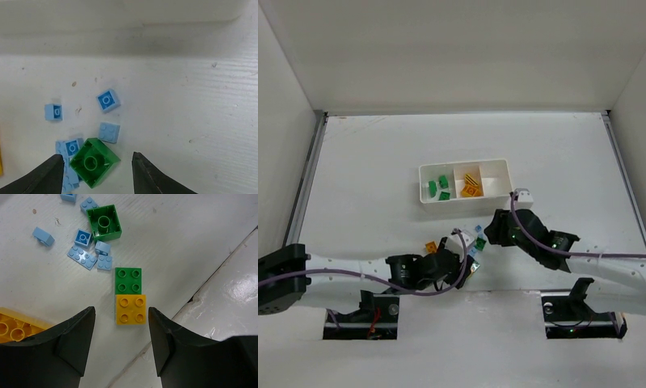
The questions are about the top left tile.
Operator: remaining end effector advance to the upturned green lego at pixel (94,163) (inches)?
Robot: 1.4 inches.
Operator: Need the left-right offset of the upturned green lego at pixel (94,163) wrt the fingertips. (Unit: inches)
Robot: Left: 0.2 inches.
